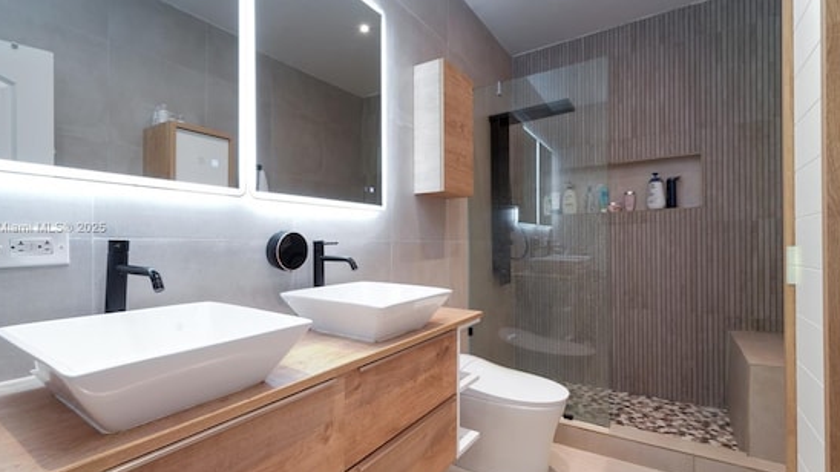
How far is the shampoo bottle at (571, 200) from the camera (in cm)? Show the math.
Edge pixels: (570, 183), (570, 214)
Physical span ≈ 18.5 cm
Span in the image = 214 - 183 = 31 px
Focal length ≈ 410 px
Distance = focal length · physical span / span in the image = 410 · 18.5 / 31 = 244.7 cm
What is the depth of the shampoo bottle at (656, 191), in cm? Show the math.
Edge pixels: (656, 172), (656, 209)
Physical span ≈ 26.1 cm
Span in the image = 209 - 172 = 37 px
Distance = focal length · physical span / span in the image = 410 · 26.1 / 37 = 289.2 cm
